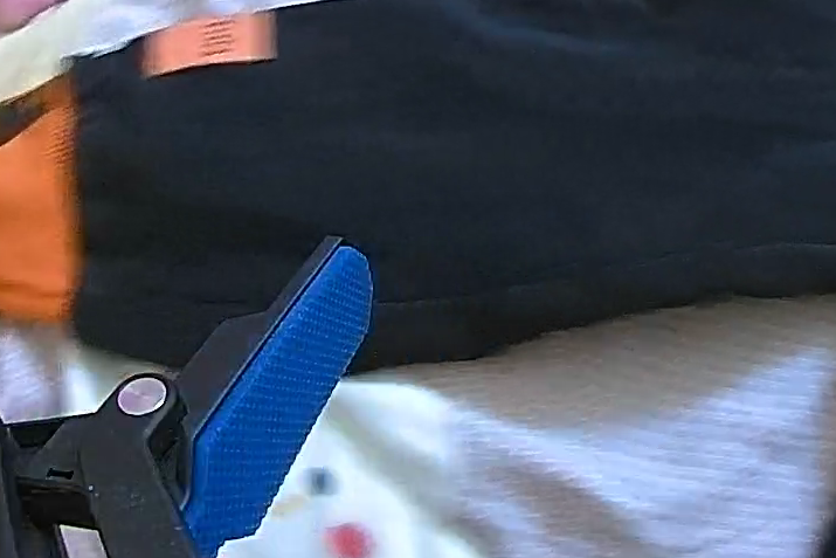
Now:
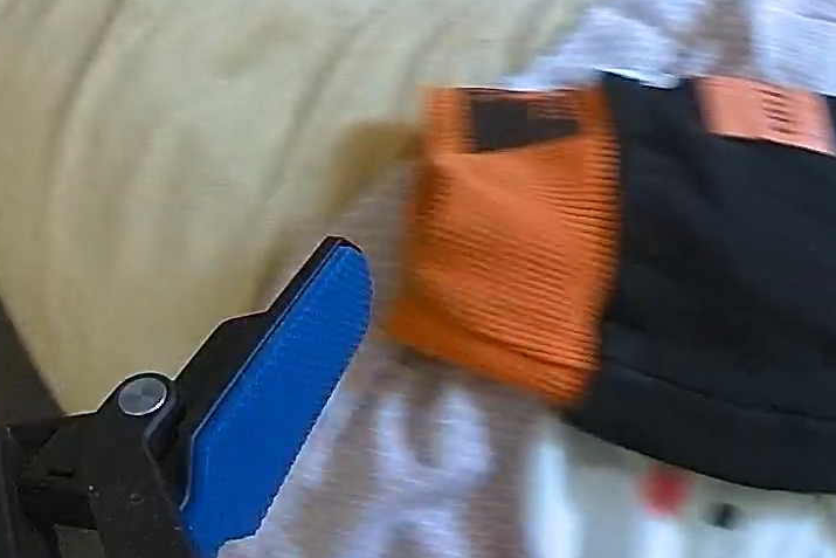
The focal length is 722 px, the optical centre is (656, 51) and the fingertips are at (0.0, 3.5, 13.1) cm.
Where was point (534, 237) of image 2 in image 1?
[20, 200]
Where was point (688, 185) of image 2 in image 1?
[116, 123]
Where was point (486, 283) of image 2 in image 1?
out of view
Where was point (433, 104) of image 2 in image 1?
out of view
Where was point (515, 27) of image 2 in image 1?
[56, 45]
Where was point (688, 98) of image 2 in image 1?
[133, 53]
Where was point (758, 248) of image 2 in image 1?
[179, 159]
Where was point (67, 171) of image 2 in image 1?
out of view
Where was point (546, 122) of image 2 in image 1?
[30, 110]
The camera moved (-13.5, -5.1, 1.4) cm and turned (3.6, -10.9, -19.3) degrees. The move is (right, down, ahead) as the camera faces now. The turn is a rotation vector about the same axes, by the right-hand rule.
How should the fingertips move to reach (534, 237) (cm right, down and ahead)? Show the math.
Same point in image 1: (20, 200)
Lens distortion: too large to triangulate
Depth ≈ 16.4 cm
Right of the camera ≈ -2.9 cm
Down from the camera ≈ 4.4 cm
From the fingertips = (right, down, depth) - fingertips = (-2.9, 4.4, 16.4) - (0.0, 3.5, 13.1) = (-2.9, 0.9, 3.3) cm
Between the fingers? no
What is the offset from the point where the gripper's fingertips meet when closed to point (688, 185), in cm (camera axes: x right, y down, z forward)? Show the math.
Same point in image 1: (116, 123)
Lens distortion: too large to triangulate
Depth ≈ 18.5 cm
Right of the camera = (x - centre x) * depth / focal length = (688 - 656) * 18.5 / 722 = 0.8 cm
Down from the camera = (y - centre y) * depth / focal length = (185 - 51) * 18.5 / 722 = 3.4 cm
From the fingertips = (right, down, depth) - fingertips = (0.8, 3.4, 18.5) - (0.0, 3.5, 13.1) = (0.8, -0.1, 5.4) cm
Between the fingers? no
